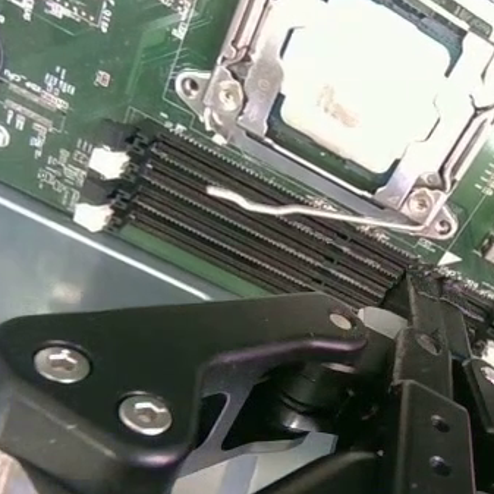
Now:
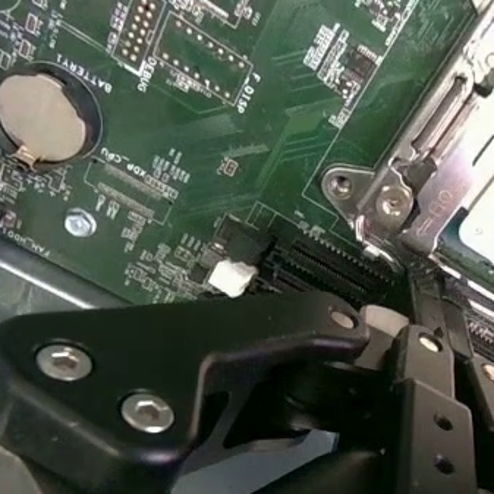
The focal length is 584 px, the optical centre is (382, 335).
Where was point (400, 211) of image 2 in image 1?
[234, 102]
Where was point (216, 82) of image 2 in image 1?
[82, 8]
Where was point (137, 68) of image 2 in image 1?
[20, 1]
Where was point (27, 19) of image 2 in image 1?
out of view
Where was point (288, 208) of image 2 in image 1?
[154, 111]
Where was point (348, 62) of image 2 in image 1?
out of view
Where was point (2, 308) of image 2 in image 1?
out of view
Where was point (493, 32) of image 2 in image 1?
out of view
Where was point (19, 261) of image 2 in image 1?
out of view
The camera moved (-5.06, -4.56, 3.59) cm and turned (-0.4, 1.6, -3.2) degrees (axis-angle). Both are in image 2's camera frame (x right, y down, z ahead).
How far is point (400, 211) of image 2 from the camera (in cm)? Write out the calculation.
Match in image 1: (234, 102)
Lens distortion: small
Without the rotation = (234, 102) rotated by (0.4, -1.6, 3.2) degrees = (230, 87)
Parallax in x = 230 − 400 = -170 px
Pixels from centre = 230 − 382 = -152 px
Depth = (focal length × move right − pixels from centre × move ahead) ÷ parallax = (584 × (-5.06) − (-152) × 3.59) ÷ (-170) = (-2955.04 − (-545.68)) ÷ (-170) = -2409.36 ÷ (-170) = 14.2 cm
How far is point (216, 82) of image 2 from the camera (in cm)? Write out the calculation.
Match in image 1: (82, 8)
Lens distortion: too large to triangulate
Estimated depth ≈ 13.1 cm
